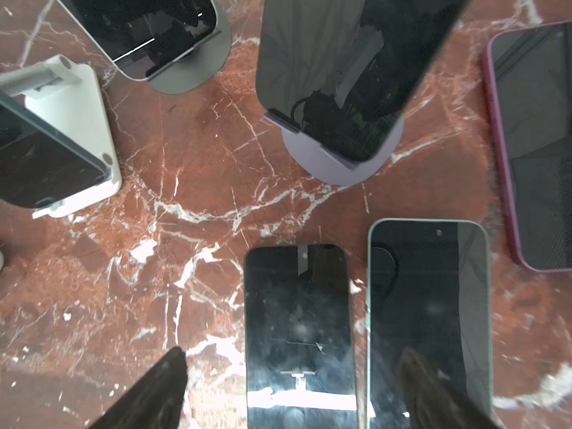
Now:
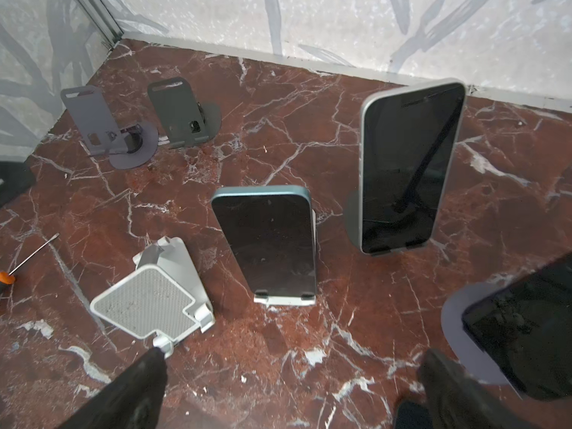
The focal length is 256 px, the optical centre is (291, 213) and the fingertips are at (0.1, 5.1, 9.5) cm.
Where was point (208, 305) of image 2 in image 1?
out of view
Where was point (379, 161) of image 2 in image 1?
out of view
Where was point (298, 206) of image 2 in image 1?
out of view
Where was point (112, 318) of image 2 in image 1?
out of view
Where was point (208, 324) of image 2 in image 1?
out of view
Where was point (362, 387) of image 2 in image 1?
[206, 259]
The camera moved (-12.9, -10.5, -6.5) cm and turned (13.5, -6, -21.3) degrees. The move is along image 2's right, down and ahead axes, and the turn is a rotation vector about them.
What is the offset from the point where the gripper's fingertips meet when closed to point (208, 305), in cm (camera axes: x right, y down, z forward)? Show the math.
Match in image 1: out of view, so can't triangulate
Depth: about 28.8 cm
Right of the camera: about -9.3 cm
Down from the camera: about 9.6 cm
From the fingertips = (right, down, depth) - fingertips = (-9.3, 9.6, 28.8) - (0.1, 5.1, 9.5) = (-9.4, 4.5, 19.3) cm
If I closed now, would that point be between the fingertips? no
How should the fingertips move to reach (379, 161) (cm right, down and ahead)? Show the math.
Match in image 1: out of view, so can't triangulate
Depth: about 19.7 cm
Right of the camera: about 6.8 cm
Down from the camera: about -3.8 cm
From the fingertips = (right, down, depth) - fingertips = (6.8, -3.8, 19.7) - (0.1, 5.1, 9.5) = (6.7, -8.9, 10.2) cm
If I closed now, would that point be between the fingertips? no
